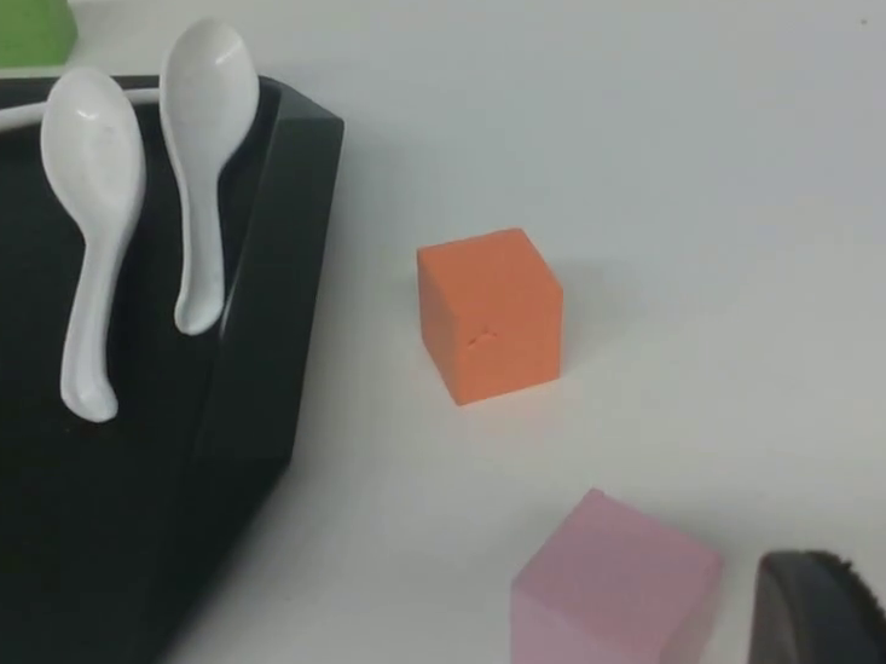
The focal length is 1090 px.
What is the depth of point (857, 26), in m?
0.482
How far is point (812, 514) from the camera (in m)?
0.282
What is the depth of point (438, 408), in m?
0.320
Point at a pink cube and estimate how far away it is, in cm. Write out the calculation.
Pixel: (611, 610)
Opposite edges: (531, 559), (697, 663)
Span in pixels = sqrt((697 - 531)^2 + (663 - 559)^2) = 196 px
Actual span ≈ 4.4 cm
Depth = focal length * actual span / span in pixels = 1090 * 4.4 / 196 = 24.5 cm
